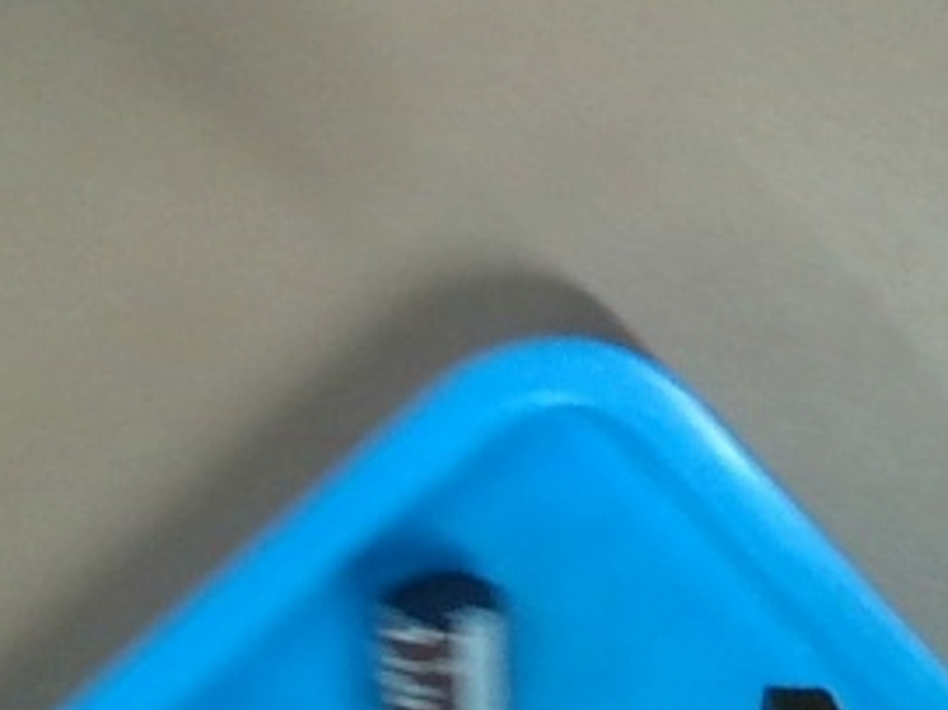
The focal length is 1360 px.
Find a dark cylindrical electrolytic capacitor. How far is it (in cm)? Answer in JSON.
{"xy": [446, 634], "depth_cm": 28.3}
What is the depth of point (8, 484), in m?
0.317
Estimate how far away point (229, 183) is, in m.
0.302
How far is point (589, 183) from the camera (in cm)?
30.3
